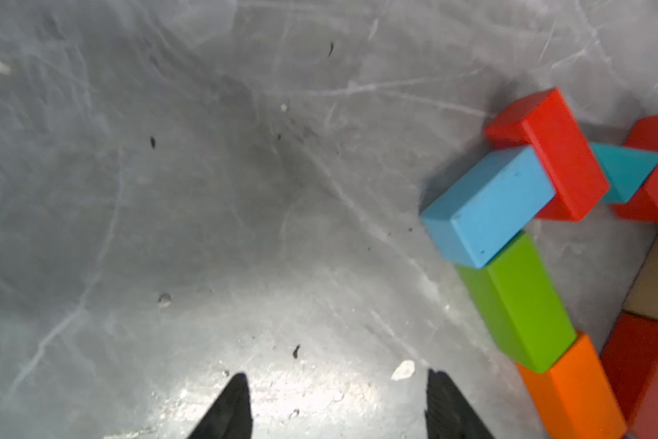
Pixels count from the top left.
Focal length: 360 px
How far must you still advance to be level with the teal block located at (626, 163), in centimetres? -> 11.6 cm along the approach axis.
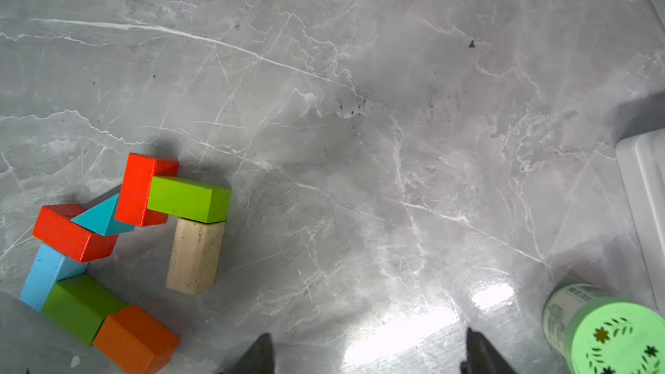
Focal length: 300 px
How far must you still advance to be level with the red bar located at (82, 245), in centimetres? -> 16.4 cm along the approach axis.
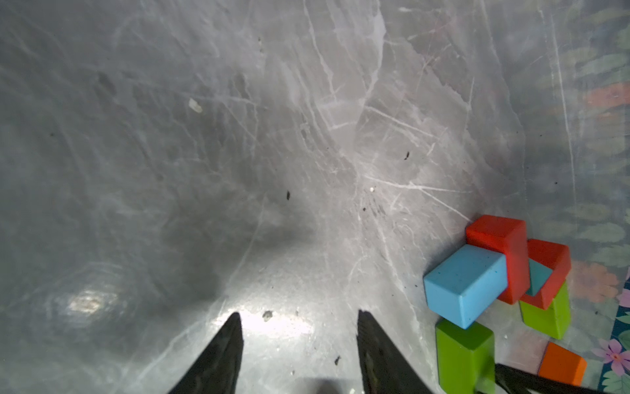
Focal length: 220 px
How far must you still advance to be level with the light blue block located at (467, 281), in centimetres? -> 5.2 cm along the approach axis.
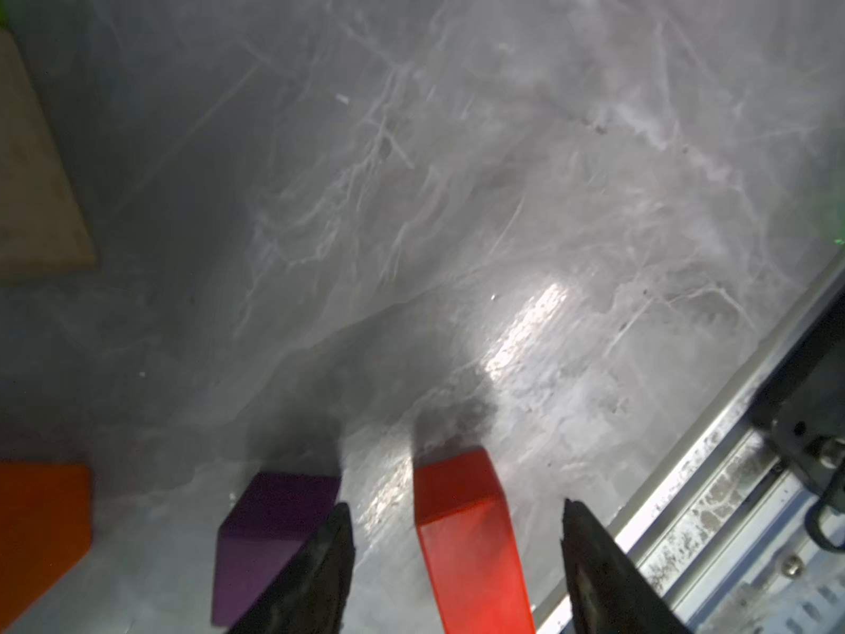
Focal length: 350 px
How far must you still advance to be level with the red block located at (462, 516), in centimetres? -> 0.9 cm along the approach axis.
